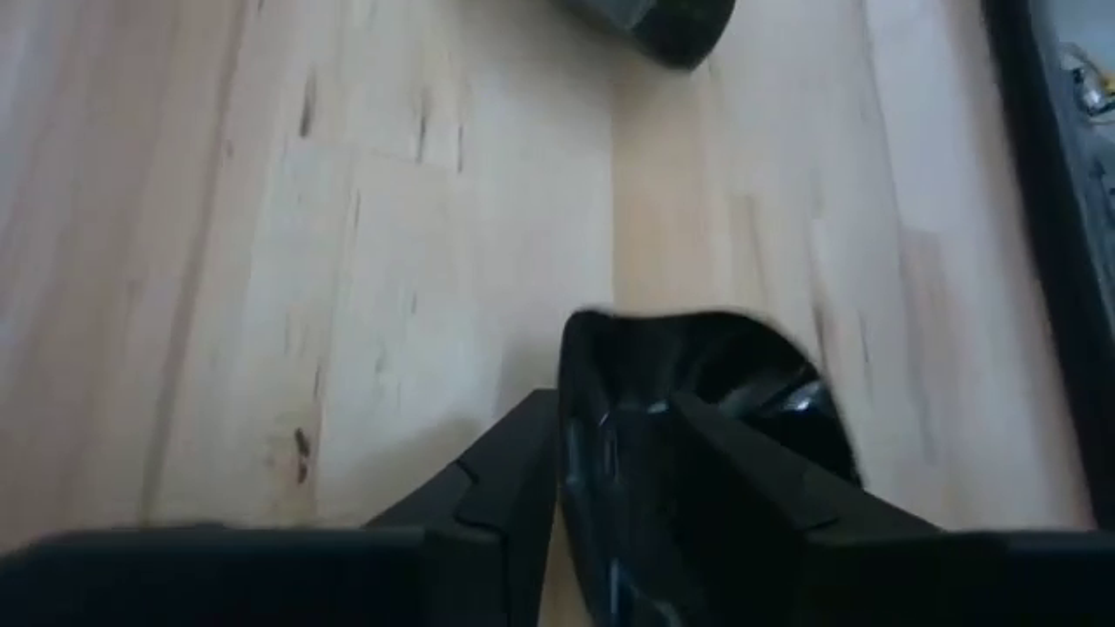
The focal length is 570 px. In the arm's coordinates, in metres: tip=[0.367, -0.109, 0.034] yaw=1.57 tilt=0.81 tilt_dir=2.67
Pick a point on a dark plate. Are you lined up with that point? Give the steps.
Dark plate: at (624, 375)
Spot straight below the gripper: (579, 422)
Offset right in the image ≈ 0.012 m
Offset up in the image ≈ 0.012 m
Image right, in the arm's axes = (cos(yaw), sin(yaw)) = (cos(1.57), sin(1.57)) = (0.001, 1.000)
Image up, in the arm's axes = (-sin(yaw), cos(yaw)) = (-1.000, 0.001)
Move = offset right × image right + offset up × image up = 0.012 × (0.001, 1.000) + 0.012 × (-1.000, 0.001) = (-0.012, 0.012) m
Target = tip + move = (0.367, -0.109) + (-0.012, 0.012) = (0.355, -0.097) m
Distance to move = √((-0.012)² + 0.012²) = 0.017 m
Lined up (within 0.02 m)? 0.017 < 0.02, so yes
